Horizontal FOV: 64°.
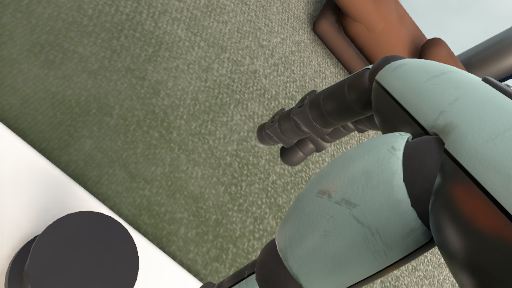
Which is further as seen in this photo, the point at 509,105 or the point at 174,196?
the point at 174,196

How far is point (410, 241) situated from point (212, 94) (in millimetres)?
443

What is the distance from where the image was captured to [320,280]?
0.276ft

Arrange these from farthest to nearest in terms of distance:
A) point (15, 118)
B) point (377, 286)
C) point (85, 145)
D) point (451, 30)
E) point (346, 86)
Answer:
point (451, 30) > point (377, 286) > point (85, 145) > point (15, 118) > point (346, 86)

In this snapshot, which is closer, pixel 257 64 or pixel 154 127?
pixel 154 127

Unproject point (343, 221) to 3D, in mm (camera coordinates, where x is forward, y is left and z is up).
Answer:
(78, -17, -15)

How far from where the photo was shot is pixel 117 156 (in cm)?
38.9

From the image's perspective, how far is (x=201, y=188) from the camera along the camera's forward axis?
0.439 metres

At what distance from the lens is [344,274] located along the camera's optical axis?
82 mm

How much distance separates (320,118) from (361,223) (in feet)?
0.228

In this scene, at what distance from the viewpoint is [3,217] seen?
0.295 m

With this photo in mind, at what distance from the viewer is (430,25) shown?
1.507m

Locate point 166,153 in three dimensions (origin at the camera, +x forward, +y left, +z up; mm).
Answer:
(427, 94, -10)

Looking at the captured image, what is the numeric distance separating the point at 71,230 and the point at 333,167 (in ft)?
0.755

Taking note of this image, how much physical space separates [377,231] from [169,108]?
39.8cm

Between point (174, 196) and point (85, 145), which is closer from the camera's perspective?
point (85, 145)

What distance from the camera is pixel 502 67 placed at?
83.8 centimetres

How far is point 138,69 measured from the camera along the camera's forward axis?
44.4 cm

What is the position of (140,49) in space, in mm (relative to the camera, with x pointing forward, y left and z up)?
(456, 129, 106)

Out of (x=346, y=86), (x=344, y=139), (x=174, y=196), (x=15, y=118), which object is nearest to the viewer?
(x=346, y=86)

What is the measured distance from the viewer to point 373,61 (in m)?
0.719

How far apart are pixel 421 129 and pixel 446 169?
0.014 metres

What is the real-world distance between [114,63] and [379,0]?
1.500ft
